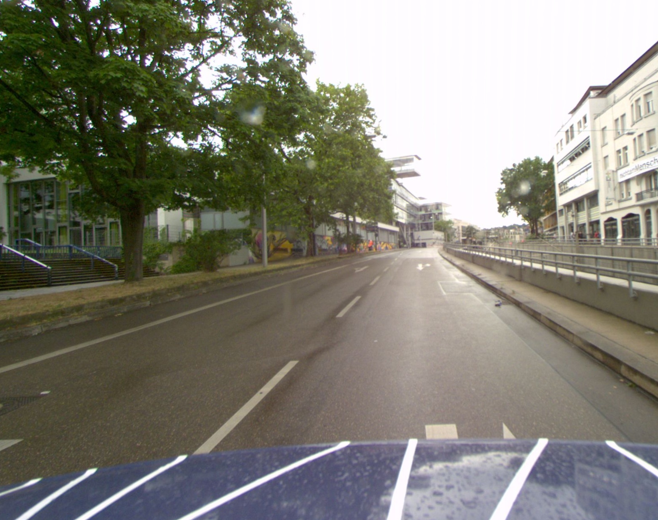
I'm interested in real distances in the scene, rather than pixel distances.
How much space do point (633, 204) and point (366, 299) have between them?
123 feet

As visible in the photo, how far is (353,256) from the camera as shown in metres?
37.9

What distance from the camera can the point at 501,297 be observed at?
928 centimetres

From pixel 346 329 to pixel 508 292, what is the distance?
503cm

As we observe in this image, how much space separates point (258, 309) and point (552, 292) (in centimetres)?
767

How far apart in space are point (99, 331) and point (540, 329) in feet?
30.1

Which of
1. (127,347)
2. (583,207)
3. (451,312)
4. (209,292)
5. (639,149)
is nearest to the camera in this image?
(127,347)

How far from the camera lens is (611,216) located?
37608 mm

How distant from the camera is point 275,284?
1737 centimetres

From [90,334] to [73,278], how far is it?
17.4 meters

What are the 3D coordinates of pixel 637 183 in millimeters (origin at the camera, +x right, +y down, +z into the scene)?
(30614, -7565, 32401)

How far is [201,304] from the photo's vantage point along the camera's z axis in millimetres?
12869

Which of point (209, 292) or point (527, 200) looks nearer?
point (209, 292)

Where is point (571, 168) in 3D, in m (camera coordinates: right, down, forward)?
(34.38, -12.99, 48.04)

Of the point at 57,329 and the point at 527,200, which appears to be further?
the point at 527,200

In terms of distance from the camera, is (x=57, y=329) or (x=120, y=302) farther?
(x=120, y=302)

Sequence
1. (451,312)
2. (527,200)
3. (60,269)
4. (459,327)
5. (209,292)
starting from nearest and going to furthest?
(459,327) → (451,312) → (209,292) → (60,269) → (527,200)

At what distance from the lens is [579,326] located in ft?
18.7

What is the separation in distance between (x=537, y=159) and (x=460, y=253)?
58266mm

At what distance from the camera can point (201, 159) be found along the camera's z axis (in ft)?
65.8

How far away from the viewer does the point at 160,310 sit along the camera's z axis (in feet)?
39.9

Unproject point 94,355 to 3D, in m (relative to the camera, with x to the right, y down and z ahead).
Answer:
(-3.74, 1.57, 7.53)

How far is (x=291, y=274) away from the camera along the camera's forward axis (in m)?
22.4
